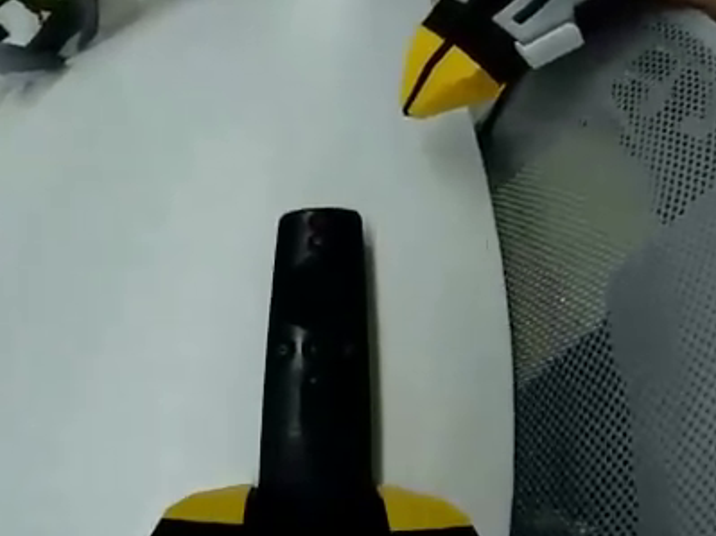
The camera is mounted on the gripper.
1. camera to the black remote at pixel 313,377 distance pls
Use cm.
about 11.5 centimeters
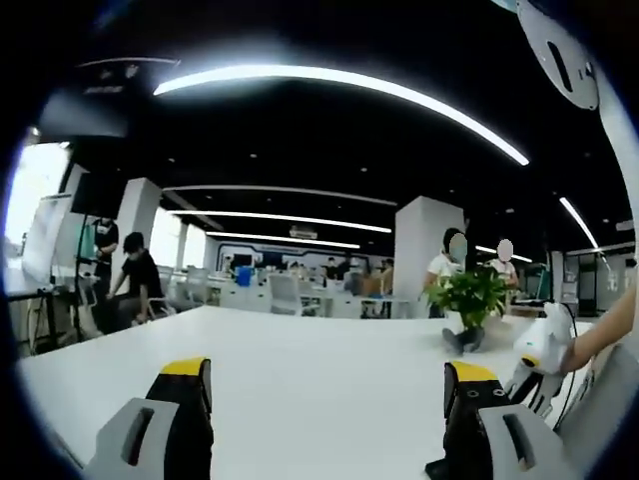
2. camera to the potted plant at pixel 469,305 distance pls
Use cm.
about 64.0 centimeters
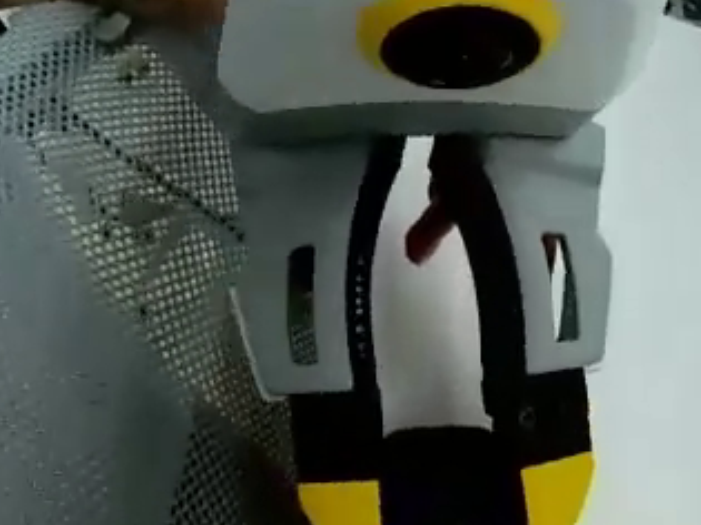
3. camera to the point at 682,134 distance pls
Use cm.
about 28.4 centimeters
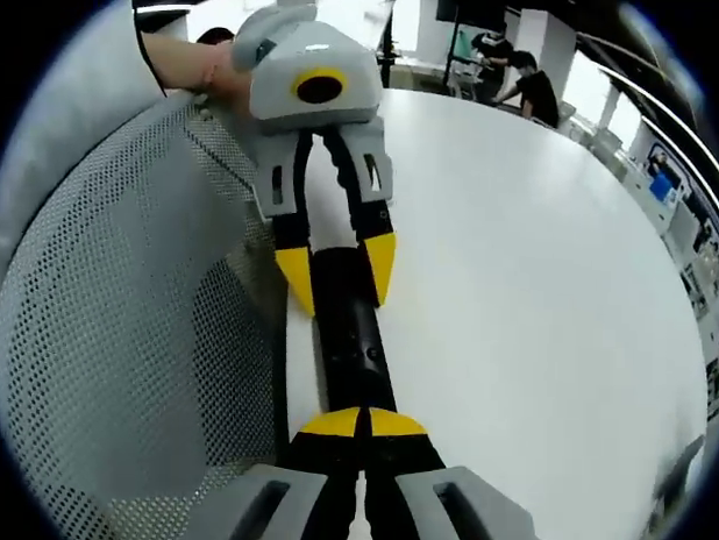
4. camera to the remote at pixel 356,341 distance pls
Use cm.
about 13.9 centimeters
